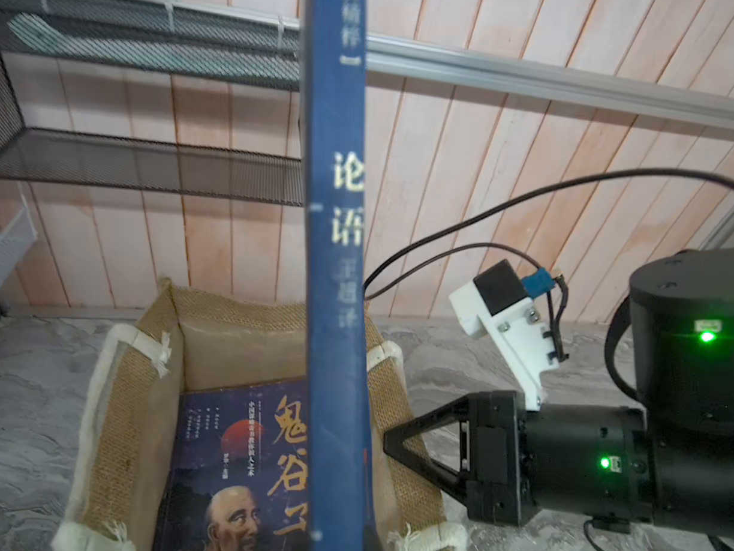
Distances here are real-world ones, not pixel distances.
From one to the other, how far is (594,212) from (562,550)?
481 millimetres

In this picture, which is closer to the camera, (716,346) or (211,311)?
(716,346)

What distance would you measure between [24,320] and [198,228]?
0.922 feet

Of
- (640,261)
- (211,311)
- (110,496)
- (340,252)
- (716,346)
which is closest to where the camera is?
(340,252)

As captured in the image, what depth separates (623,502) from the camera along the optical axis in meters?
0.19

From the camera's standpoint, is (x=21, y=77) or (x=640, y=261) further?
(x=640, y=261)

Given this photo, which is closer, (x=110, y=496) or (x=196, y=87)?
(x=110, y=496)

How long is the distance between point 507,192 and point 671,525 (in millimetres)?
524

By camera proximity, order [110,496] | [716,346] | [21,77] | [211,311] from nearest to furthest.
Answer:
[716,346], [110,496], [211,311], [21,77]

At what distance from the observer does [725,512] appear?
0.555 feet

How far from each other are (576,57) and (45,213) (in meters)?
0.72

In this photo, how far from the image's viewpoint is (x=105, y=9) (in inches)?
15.77

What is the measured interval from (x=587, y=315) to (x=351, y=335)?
883mm

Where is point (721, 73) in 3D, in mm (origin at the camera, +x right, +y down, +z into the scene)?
(473, -249, 612)

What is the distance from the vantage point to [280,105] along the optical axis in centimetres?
51.8

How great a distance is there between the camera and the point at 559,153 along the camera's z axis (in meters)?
0.64

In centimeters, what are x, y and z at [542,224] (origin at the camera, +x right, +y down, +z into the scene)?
(28.3, -7.3, 69.6)

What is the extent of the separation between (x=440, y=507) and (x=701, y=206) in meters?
0.74

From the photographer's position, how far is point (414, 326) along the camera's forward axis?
69.1cm

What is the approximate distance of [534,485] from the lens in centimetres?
21.0

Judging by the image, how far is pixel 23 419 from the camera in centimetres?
43.4

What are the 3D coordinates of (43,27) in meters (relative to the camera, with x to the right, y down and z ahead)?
(-0.257, -0.182, 0.318)

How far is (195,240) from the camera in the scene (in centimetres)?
58.5
